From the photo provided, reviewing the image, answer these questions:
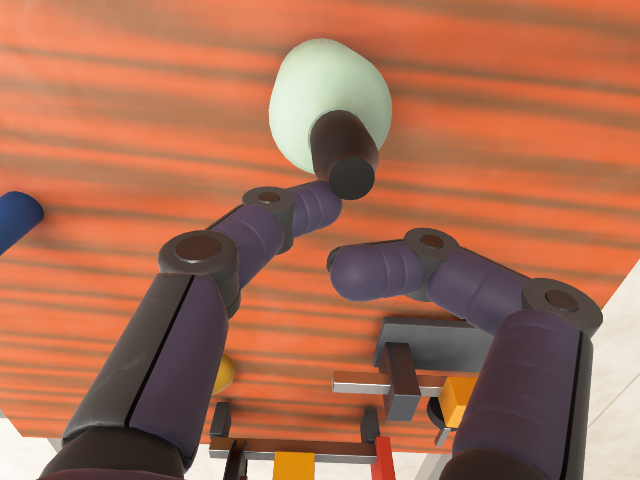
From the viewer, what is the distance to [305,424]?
0.56 metres

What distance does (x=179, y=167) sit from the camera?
314mm

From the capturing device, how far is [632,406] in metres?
1.85

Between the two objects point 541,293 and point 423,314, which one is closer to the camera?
point 541,293

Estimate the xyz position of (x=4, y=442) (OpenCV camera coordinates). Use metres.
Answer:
(-1.820, 1.168, 2.079)

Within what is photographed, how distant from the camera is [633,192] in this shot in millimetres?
327

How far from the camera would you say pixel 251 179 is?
0.32 metres

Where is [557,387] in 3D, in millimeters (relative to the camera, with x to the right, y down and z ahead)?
(43, 27, 66)

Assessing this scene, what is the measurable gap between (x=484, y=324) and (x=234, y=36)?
25.6 centimetres

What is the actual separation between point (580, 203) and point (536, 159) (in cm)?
7.0

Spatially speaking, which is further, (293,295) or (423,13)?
(293,295)

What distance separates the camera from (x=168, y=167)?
314 mm

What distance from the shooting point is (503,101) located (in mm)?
282

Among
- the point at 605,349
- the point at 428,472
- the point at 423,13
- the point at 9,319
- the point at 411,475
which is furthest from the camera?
the point at 411,475

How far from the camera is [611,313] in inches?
57.46

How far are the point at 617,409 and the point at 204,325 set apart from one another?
99.43 inches

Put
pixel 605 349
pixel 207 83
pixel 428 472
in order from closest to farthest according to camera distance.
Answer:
pixel 207 83 → pixel 428 472 → pixel 605 349

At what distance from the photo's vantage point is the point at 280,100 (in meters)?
0.18

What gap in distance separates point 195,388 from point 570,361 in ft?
0.24

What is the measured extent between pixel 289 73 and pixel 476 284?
14.2cm

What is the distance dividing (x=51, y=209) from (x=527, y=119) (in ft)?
1.40

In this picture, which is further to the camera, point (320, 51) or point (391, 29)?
point (391, 29)

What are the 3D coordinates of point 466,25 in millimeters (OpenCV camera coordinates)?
(103, -150, 253)
